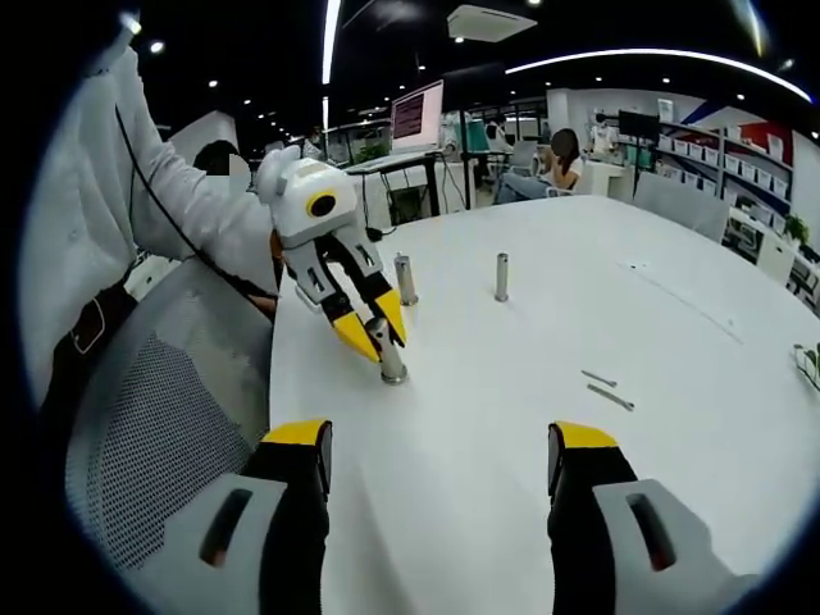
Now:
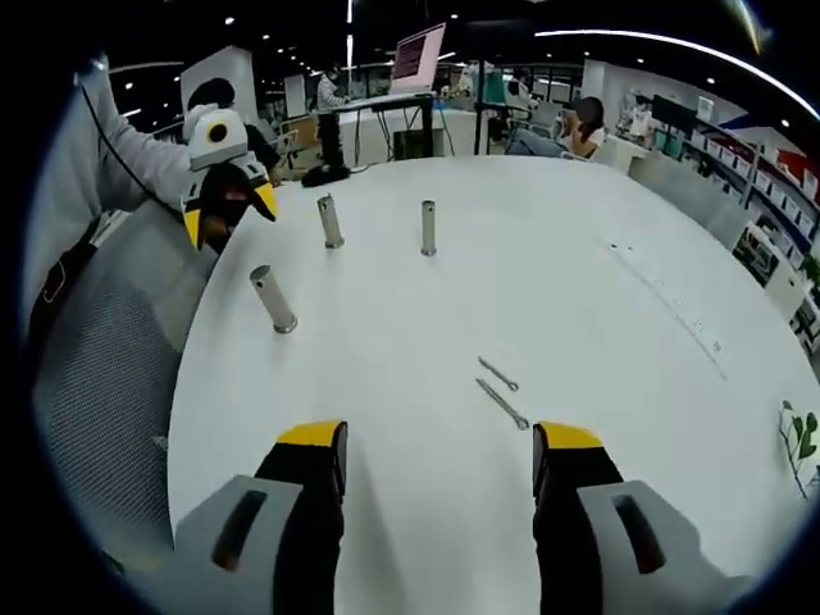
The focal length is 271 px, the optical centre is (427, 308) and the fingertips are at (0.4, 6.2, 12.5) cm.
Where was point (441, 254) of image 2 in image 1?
[513, 299]
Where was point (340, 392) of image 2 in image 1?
[471, 432]
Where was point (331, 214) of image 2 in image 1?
[407, 273]
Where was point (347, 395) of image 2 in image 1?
[480, 434]
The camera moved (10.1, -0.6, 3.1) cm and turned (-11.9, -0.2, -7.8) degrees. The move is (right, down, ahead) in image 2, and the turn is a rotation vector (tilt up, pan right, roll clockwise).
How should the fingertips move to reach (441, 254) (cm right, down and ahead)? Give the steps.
Same point in image 1: (513, 299)
Lens distortion: small
Without the rotation = (513, 299) rotated by (11.9, 0.2, 7.8) degrees = (520, 254)
Shift in x = 520 - 441 = 79 px
Pixels from centre = 520 - 427 = 93 px
Depth = (focal length * move right - pixels from centre * move ahead) / shift = (271 * 10.1 - 93 * 3.1) / 79 = (2737.1 - 288.3) / 79 = 2448.8 / 79 = 31.0 cm
Right of the camera = (x - centre x) * depth / focal length = (441 - 427) * 31.0 / 271 = 1.6 cm
Down from the camera = (y - centre y) * depth / focal length = (254 - 308) * 31.0 / 271 = -6.2 cm
Offset = (right, down, depth) - fingertips = (1.6, -6.2, 31.0) - (0.4, 6.2, 12.5) = (1.2, -12.4, 18.5) cm
Between the fingers? no
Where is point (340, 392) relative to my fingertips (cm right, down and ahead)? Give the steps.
Same point in image 1: (471, 432)
Lens distortion: too large to triangulate
Depth by eye ≈ 18.6 cm
Right of the camera ≈ -6.4 cm
Down from the camera ≈ 6.2 cm
Offset = (right, down, depth) - fingertips = (-6.4, 6.2, 18.6) - (0.4, 6.2, 12.5) = (-6.8, 0.0, 6.1) cm
Between the fingers? no
